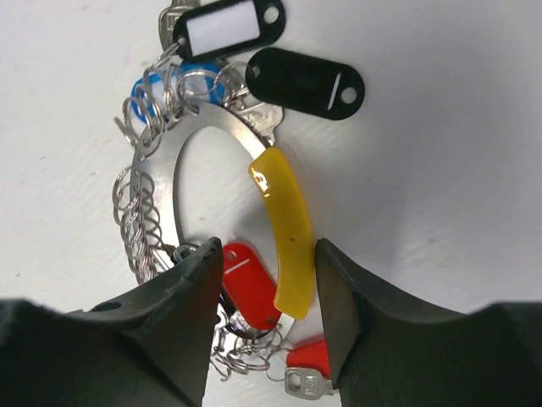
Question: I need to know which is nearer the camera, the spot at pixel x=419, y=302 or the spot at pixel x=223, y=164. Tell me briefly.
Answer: The spot at pixel x=419, y=302.

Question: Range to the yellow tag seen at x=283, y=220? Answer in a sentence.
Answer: It's about 14.3 cm away.

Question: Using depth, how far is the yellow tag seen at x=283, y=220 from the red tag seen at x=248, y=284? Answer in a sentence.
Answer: It's about 4.0 cm.

